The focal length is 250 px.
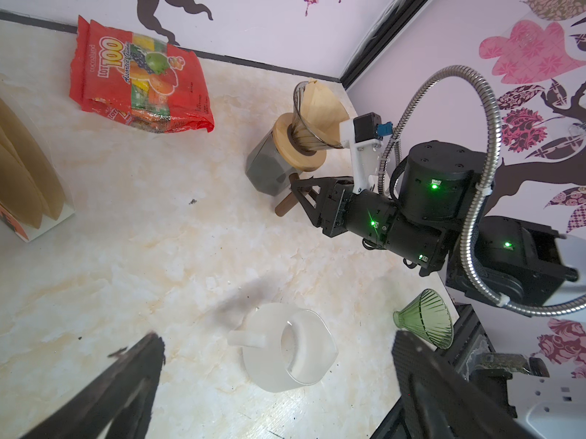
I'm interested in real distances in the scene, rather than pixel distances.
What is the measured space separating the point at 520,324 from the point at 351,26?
2.739ft

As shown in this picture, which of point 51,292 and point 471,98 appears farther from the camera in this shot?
point 471,98

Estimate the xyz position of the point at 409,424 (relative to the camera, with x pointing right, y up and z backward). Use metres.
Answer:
(0.040, -0.067, -0.092)

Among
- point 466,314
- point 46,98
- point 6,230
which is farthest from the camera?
point 466,314

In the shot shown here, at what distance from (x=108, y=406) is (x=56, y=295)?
0.271 metres

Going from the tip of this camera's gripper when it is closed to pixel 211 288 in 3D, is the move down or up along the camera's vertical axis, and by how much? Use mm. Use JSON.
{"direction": "down", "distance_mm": 42}

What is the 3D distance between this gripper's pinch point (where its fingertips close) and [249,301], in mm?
282

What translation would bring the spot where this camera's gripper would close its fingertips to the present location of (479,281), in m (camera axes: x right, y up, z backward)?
(0.176, -0.006, -0.142)

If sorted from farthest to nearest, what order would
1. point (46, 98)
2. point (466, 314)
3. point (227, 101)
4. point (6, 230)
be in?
point (466, 314) → point (227, 101) → point (46, 98) → point (6, 230)

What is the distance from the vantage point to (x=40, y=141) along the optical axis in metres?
0.279

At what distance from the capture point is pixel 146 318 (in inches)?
11.21

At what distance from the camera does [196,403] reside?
287 mm

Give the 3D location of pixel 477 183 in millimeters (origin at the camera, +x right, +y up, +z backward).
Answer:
(157, 29, -221)

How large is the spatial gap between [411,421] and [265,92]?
585 millimetres

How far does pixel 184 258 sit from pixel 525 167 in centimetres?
72.1

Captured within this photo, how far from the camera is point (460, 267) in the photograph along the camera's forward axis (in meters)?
0.252

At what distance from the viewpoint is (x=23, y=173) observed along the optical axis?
214mm

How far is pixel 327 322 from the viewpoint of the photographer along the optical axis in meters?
0.431

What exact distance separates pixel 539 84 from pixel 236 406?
2.562 feet

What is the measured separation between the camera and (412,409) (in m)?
0.089

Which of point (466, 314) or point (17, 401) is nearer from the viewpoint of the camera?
point (17, 401)

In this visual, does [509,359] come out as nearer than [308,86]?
No

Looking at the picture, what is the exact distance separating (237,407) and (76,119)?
41.3cm

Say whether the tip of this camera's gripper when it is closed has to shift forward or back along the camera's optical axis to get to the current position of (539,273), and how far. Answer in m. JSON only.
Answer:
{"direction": "forward", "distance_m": 0.130}

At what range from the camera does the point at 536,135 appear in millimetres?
550

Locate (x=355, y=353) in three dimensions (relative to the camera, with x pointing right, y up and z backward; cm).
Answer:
(10.6, -21.5, -44.1)

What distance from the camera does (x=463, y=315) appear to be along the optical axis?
67.7 centimetres
